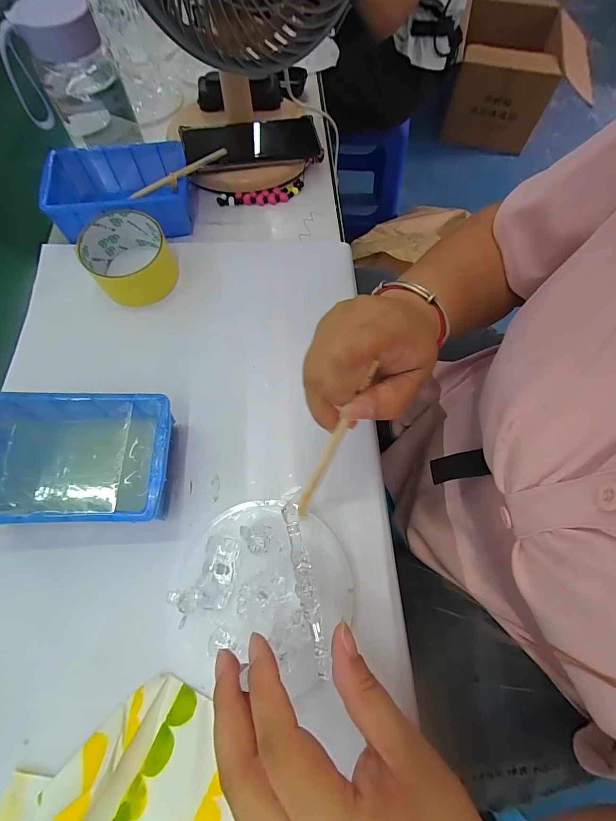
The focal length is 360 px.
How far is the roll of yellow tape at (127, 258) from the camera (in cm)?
37.1
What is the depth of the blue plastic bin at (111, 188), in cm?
40.7
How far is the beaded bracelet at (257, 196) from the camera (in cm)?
44.3
